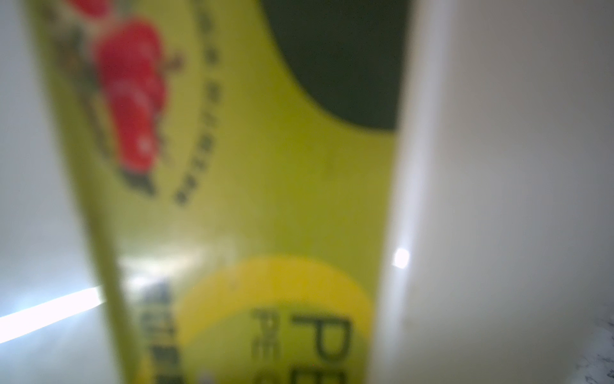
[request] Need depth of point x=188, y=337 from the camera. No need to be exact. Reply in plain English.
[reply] The distance from the camera to point x=188, y=337 is 6cm.
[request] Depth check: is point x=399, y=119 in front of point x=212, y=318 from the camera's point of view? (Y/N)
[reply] Y.
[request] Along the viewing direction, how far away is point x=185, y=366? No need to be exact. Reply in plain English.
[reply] The camera sees point x=185, y=366 at a depth of 6cm.
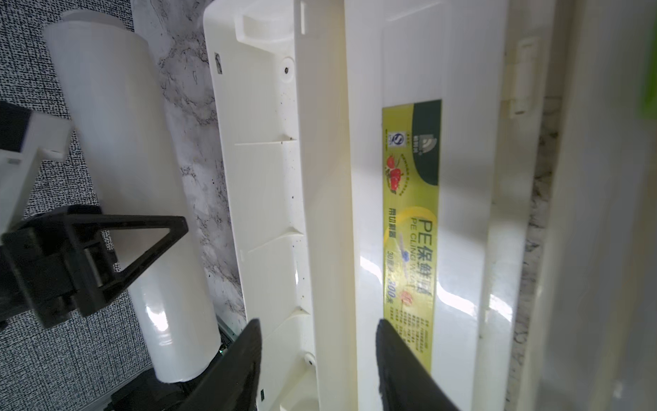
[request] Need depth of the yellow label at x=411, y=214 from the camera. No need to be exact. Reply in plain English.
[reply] The distance from the camera to the yellow label at x=411, y=214 is 13cm.
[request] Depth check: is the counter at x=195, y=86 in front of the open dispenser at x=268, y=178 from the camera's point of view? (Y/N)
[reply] N.
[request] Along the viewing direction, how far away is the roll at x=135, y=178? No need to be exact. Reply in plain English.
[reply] The camera sees the roll at x=135, y=178 at a depth of 20cm.
